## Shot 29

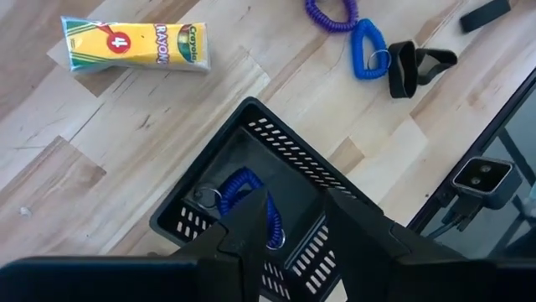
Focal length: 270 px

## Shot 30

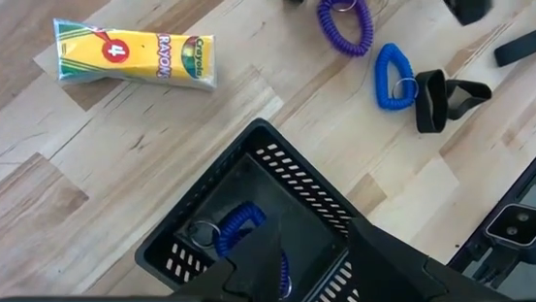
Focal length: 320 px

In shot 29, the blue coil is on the right.
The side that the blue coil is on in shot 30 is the right.
